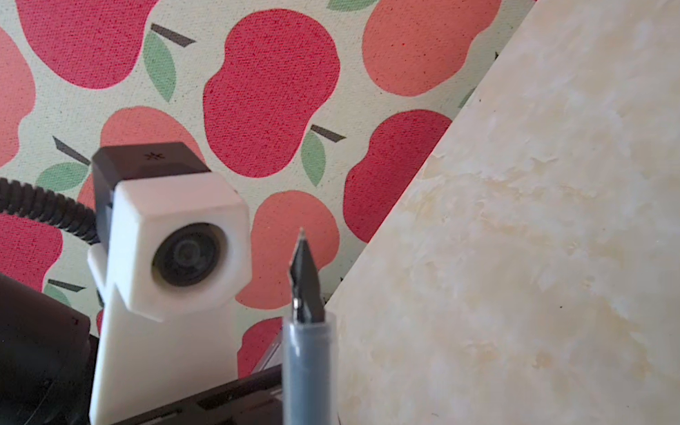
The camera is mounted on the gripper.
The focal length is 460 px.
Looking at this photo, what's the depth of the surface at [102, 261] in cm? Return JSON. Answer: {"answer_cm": 13.4}
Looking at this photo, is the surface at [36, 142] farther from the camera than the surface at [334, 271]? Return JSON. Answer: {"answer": false}
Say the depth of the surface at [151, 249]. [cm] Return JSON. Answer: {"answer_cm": 11.0}
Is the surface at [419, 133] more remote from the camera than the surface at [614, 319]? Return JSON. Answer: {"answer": true}
